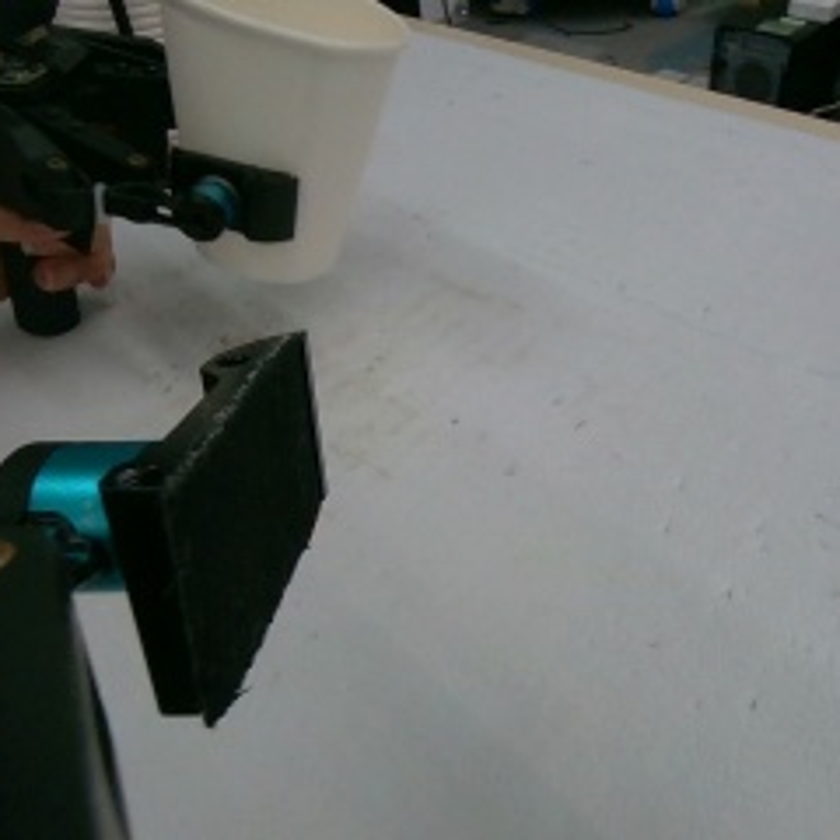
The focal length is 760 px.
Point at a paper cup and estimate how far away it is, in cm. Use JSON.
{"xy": [278, 61], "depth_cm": 22.3}
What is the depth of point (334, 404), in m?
0.280
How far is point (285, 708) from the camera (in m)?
0.195
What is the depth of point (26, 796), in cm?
4.5
